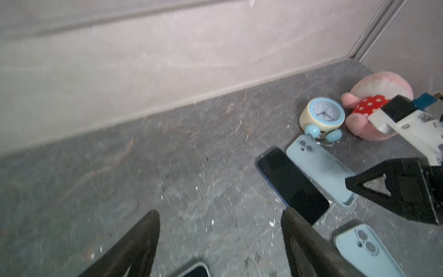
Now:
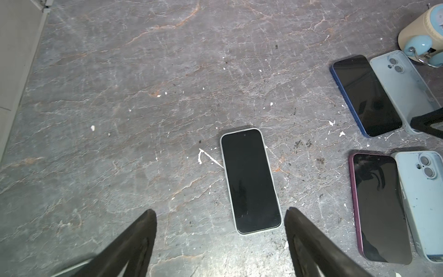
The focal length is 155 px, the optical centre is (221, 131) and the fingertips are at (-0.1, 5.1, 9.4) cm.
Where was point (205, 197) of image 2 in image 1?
out of view
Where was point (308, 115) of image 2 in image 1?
[249, 223]
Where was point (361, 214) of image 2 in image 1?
out of view
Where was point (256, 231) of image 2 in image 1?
out of view
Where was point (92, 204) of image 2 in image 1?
out of view
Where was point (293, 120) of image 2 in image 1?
[236, 234]
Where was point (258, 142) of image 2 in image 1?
out of view
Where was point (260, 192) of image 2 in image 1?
out of view
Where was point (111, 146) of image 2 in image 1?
out of view
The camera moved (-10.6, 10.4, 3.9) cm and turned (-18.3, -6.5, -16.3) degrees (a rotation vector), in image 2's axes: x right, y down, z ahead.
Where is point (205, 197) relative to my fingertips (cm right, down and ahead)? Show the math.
Match in image 1: out of view, so can't triangulate
Depth ≈ 25.3 cm
Right of the camera ≈ -2.6 cm
Down from the camera ≈ 10.0 cm
From the fingertips = (right, down, depth) - fingertips = (-2.6, 10.0, 25.3) - (-0.1, 5.1, 9.4) = (-2.5, 4.9, 15.9) cm
Would closing now pinch that exact spot? no
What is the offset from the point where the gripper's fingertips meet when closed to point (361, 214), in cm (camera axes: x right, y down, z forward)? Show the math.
Match in image 1: out of view, so can't triangulate
Depth ≈ 23.9 cm
Right of the camera ≈ 21.7 cm
Down from the camera ≈ 11.9 cm
From the fingertips = (right, down, depth) - fingertips = (21.7, 11.9, 23.9) - (-0.1, 5.1, 9.4) = (21.8, 6.8, 14.5) cm
Would closing now pinch that exact spot? no
